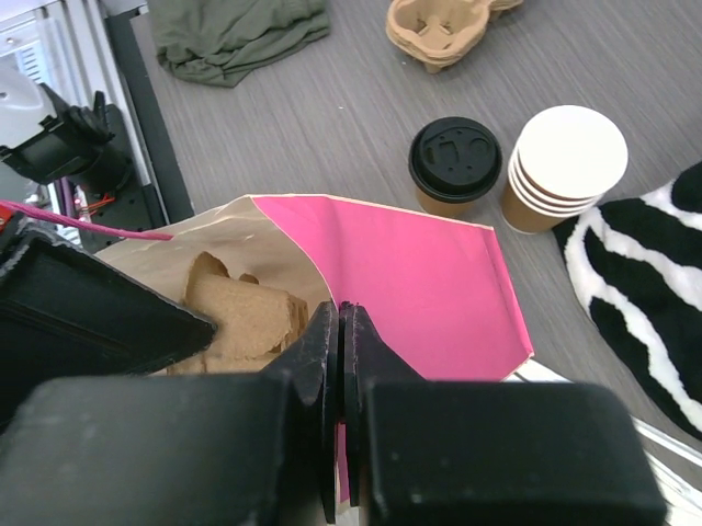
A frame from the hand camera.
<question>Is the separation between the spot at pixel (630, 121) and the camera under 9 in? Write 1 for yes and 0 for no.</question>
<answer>0</answer>
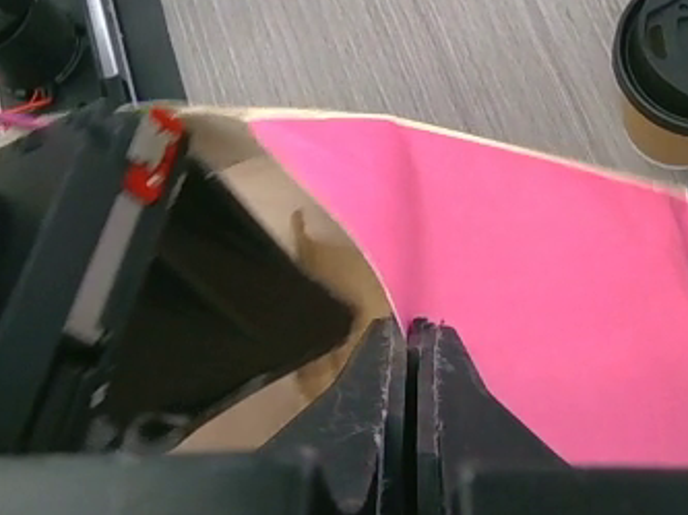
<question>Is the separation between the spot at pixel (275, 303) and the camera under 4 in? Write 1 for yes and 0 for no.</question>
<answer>0</answer>
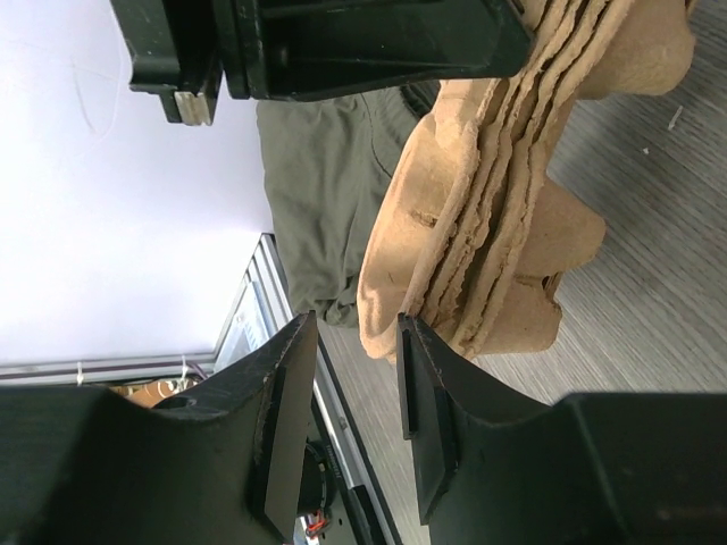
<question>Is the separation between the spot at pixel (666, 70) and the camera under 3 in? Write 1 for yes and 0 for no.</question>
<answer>0</answer>
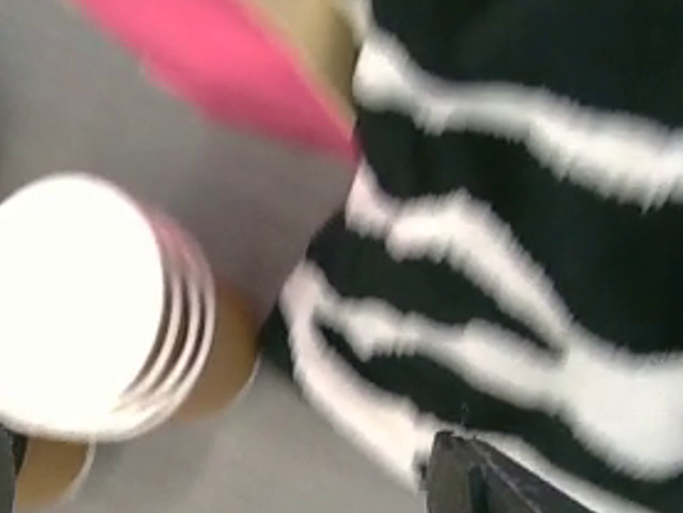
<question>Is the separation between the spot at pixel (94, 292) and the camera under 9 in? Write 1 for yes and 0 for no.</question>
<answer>0</answer>
